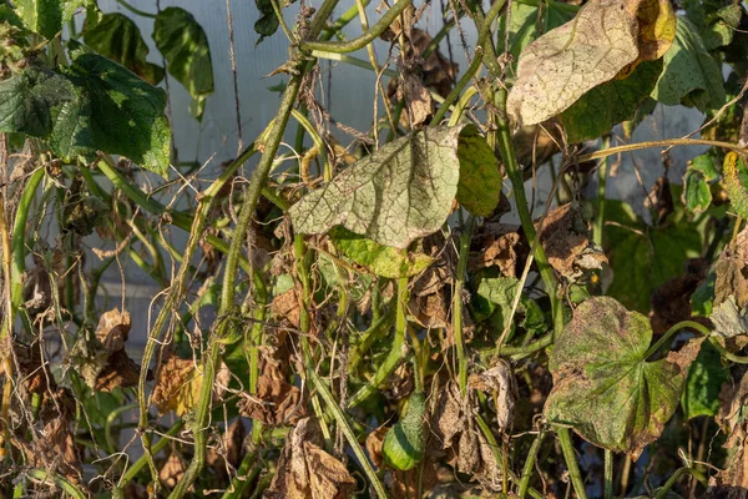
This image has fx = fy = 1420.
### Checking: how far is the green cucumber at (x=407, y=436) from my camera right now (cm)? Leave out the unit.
108.1

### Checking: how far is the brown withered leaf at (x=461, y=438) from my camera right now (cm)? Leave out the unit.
109.9

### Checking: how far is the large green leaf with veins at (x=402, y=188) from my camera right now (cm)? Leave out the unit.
97.1

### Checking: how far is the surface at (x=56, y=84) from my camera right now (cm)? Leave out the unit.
102.2

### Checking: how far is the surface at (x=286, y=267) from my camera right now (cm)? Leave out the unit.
113.2

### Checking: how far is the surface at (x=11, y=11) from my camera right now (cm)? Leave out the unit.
106.6

